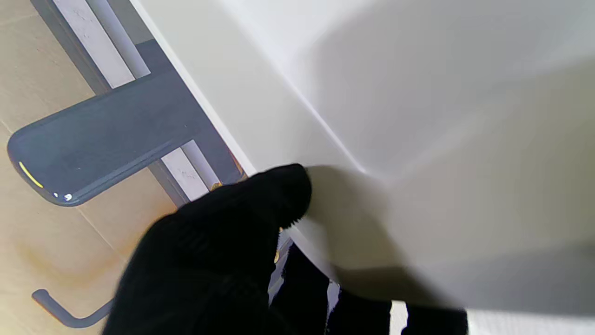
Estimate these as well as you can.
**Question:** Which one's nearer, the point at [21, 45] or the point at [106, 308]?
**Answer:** The point at [21, 45].

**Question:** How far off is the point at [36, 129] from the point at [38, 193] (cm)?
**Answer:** 6.0 centimeters.

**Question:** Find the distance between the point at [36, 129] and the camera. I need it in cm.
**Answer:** 23.2 centimeters.

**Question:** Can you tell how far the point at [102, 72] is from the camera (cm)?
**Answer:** 25.2 centimeters.

